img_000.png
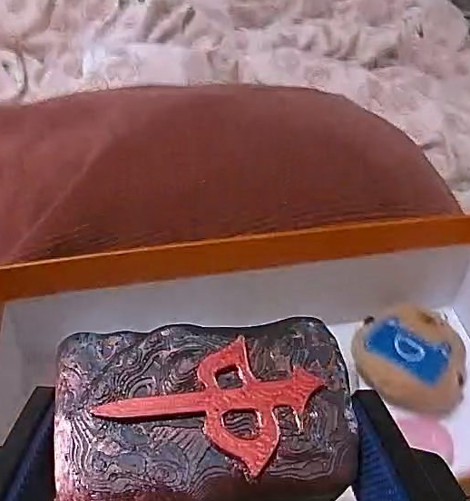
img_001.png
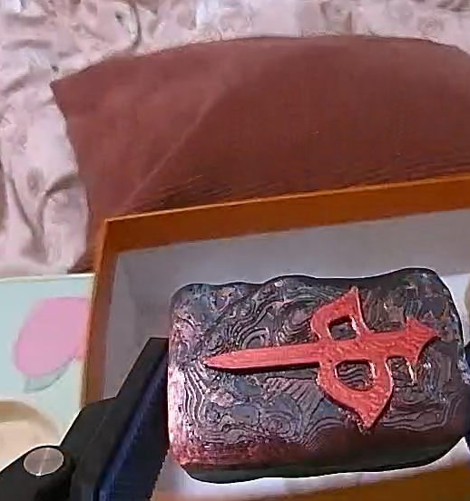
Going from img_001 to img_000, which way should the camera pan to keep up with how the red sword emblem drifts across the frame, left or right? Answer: left
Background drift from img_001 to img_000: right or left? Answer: left
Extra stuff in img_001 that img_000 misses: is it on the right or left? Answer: left
